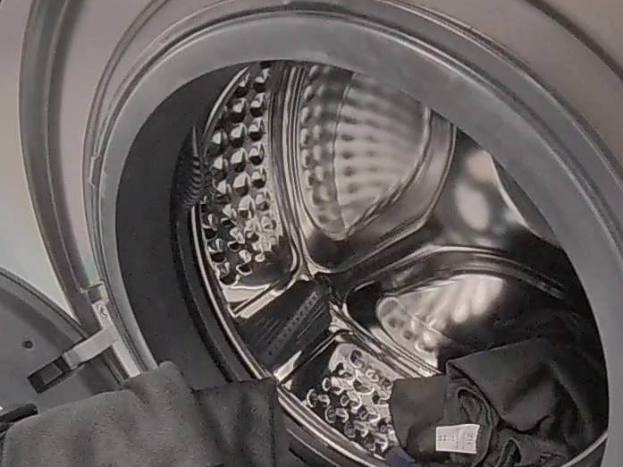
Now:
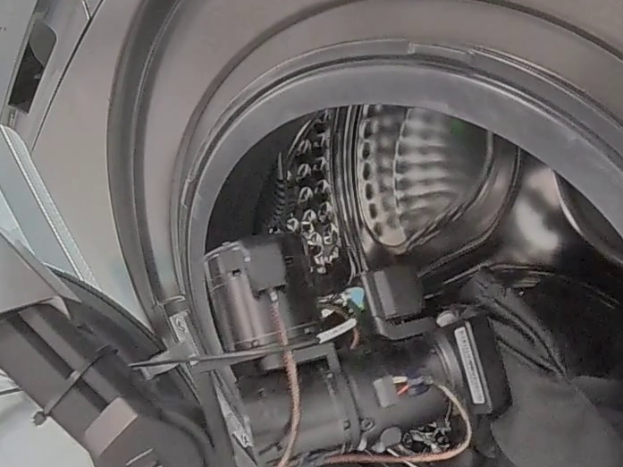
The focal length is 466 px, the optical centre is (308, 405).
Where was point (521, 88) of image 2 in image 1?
[399, 27]
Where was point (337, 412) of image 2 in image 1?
moved
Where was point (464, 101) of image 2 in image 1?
[342, 48]
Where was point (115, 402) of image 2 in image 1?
moved
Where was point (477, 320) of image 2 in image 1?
moved
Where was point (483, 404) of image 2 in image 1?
moved
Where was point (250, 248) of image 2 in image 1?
moved
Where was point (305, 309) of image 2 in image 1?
moved
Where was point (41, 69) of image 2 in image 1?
out of view
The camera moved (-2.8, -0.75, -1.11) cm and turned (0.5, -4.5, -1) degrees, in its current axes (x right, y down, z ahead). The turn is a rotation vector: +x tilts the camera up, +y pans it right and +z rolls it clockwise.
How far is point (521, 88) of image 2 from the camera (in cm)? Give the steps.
Match in image 1: (399, 27)
Lens distortion: too large to triangulate
Depth ≈ 11.3 cm
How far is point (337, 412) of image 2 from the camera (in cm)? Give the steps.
Match in image 1: it moved, so can't triangulate
Depth ≈ 23.6 cm
